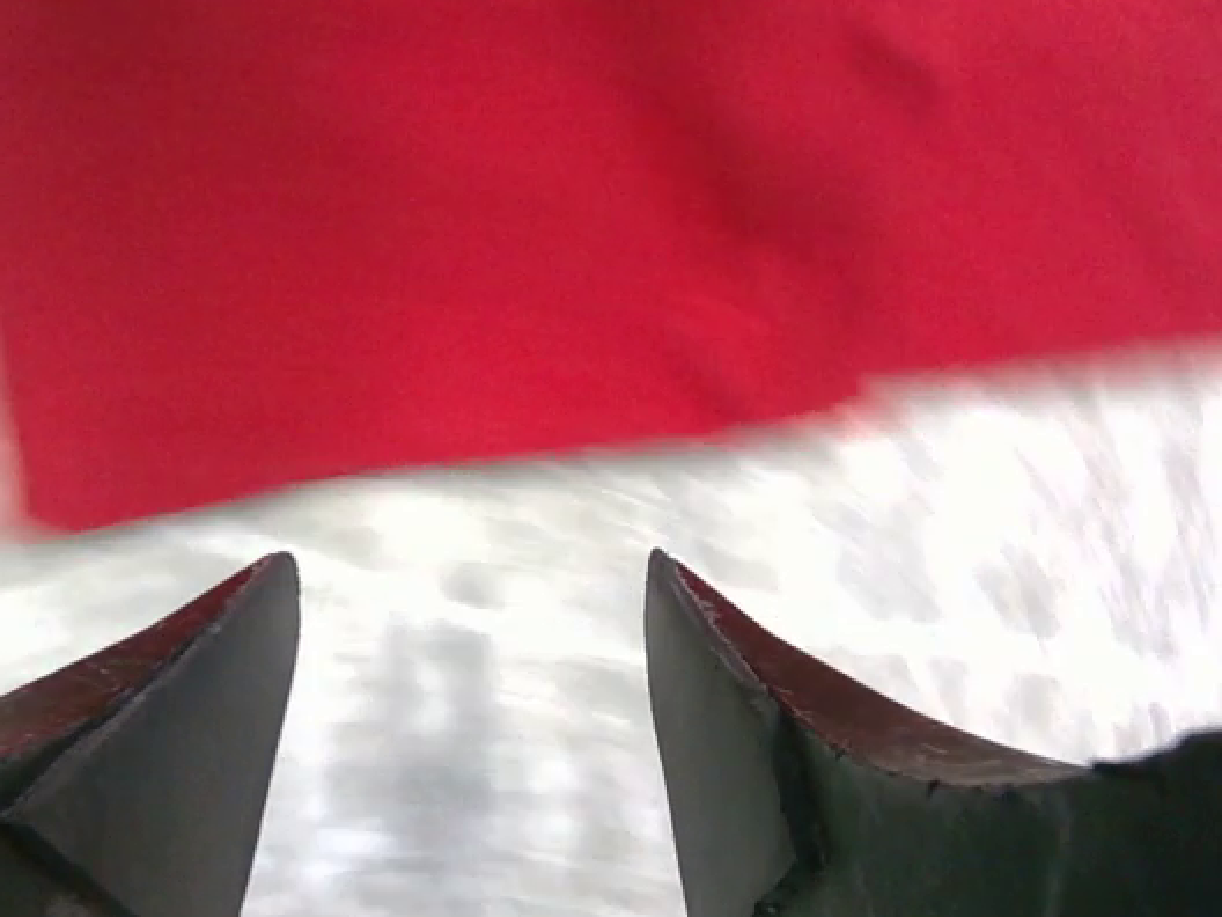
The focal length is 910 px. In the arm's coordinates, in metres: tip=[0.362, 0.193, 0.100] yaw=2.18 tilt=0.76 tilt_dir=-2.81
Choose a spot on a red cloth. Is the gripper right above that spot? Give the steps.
Red cloth: pixel (380, 191)
Going straight down, the gripper lands at: (393, 487)
Offset right in the image ≈ -0.003 m
Offset up in the image ≈ 0.073 m
Image right, in the arm's axes = (cos(yaw), sin(yaw)) = (cos(2.18), sin(2.18)) = (-0.572, 0.820)
Image up, in the arm's axes = (-sin(yaw), cos(yaw)) = (-0.820, -0.572)
Move = offset right * image right + offset up * image up = -0.003 * (-0.572, 0.820) + 0.073 * (-0.820, -0.572) = (-0.058, -0.044) m
Goal = tip + move = (0.362, 0.193) + (-0.058, -0.044) = (0.304, 0.149) m
Length of the move = sqrt((-0.058)^2 + (-0.044)^2) = 0.073 m
Lined up (within 0.02 m)? 0.073 >= 0.02, so no
